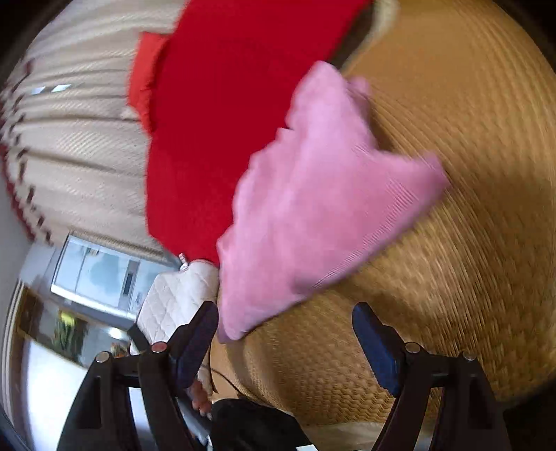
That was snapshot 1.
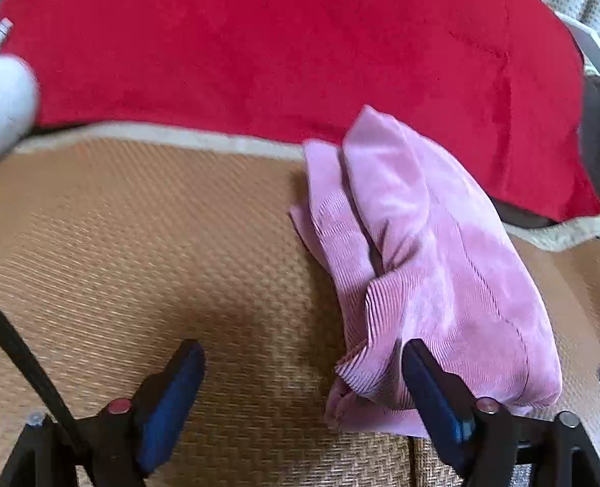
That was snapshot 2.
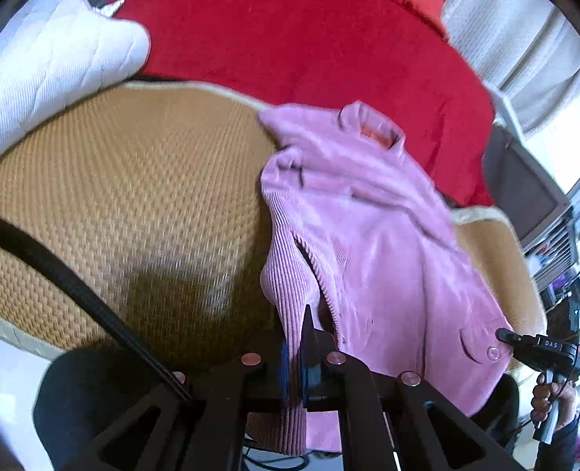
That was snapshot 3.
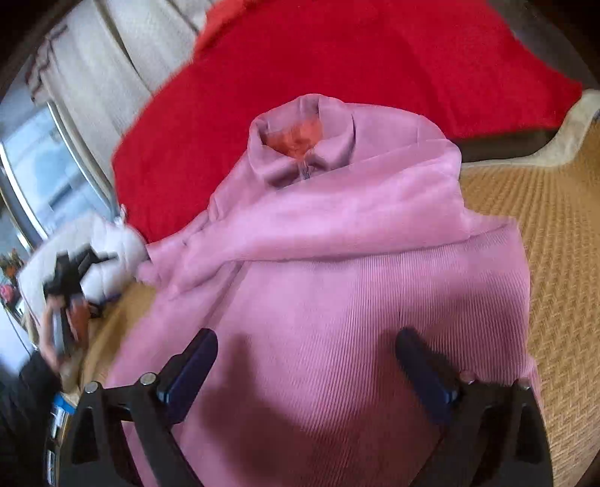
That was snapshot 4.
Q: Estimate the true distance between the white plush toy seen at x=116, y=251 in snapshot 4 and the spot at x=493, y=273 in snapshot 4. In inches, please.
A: Around 29.2 inches, point to point.
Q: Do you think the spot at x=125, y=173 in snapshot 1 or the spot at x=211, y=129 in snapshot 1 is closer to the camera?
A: It's the spot at x=211, y=129 in snapshot 1.
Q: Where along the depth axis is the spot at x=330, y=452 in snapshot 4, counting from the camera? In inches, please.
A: Estimated at 2.9 inches.
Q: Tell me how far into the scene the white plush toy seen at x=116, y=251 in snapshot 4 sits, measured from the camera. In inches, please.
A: I'd estimate 19.4 inches.
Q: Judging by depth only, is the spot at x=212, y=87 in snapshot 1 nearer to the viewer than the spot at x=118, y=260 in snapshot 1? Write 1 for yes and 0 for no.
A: 1
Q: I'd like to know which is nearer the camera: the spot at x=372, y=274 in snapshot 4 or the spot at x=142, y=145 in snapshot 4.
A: The spot at x=372, y=274 in snapshot 4, it seems.
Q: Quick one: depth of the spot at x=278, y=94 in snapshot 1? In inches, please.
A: Its depth is about 18.0 inches.
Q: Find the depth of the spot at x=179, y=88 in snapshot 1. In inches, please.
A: Roughly 21.7 inches from the viewpoint.
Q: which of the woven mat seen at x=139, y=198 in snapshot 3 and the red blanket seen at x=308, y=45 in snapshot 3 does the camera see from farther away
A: the red blanket
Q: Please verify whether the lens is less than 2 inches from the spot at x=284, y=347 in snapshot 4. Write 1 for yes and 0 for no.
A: 0
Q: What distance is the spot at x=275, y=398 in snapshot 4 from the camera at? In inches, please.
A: It's 4.2 inches away.
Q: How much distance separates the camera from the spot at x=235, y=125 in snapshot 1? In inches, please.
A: Looks like 22.0 inches.
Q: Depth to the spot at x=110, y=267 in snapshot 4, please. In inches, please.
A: I'd say 18.4 inches.
